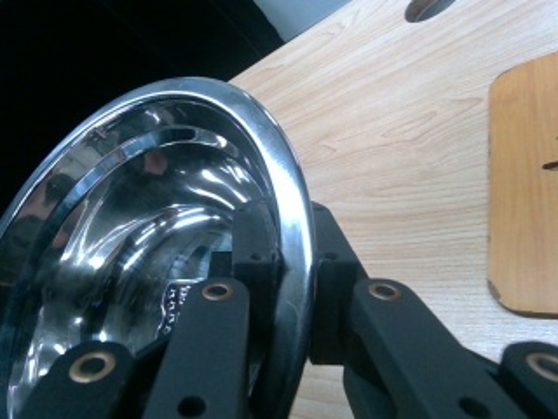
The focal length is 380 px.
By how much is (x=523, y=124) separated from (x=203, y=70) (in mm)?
1522

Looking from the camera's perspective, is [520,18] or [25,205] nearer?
[25,205]

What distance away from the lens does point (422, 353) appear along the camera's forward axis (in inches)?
2.22

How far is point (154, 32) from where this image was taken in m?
1.404

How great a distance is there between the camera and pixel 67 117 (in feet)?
3.867

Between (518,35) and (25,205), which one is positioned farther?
(518,35)

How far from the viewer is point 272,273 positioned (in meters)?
0.074

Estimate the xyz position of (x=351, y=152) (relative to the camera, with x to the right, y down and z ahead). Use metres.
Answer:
(0.051, -0.041, 0.280)

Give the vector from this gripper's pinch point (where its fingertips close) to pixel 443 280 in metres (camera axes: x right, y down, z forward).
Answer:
(0.079, 0.025, 0.074)

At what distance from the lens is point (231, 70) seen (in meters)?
1.626

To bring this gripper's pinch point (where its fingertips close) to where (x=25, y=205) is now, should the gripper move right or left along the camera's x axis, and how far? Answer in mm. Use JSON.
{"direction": "left", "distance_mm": 107}

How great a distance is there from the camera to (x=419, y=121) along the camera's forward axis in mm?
252

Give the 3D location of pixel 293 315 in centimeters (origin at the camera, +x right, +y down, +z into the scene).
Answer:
(0.3, 2.0, 7.2)

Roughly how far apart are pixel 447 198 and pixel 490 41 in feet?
0.382

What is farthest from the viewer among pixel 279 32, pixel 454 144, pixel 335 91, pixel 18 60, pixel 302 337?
pixel 279 32

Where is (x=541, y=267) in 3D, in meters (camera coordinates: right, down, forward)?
(0.105, 0.024, 0.162)

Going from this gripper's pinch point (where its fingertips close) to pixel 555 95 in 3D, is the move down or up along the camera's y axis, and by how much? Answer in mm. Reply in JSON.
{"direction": "up", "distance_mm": 65}

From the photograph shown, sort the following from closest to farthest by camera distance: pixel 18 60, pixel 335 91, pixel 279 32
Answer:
pixel 335 91 → pixel 18 60 → pixel 279 32

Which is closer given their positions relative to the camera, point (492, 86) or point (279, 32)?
point (492, 86)

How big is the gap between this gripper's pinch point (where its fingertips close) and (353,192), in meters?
0.154

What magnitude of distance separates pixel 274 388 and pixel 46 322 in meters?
0.130

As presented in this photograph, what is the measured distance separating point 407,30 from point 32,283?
0.318 m

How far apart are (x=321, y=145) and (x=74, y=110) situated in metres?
1.177

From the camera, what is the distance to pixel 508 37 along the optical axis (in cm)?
24.2

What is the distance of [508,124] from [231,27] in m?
1.548

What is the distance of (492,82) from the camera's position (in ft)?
0.754

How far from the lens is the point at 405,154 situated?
0.245 meters
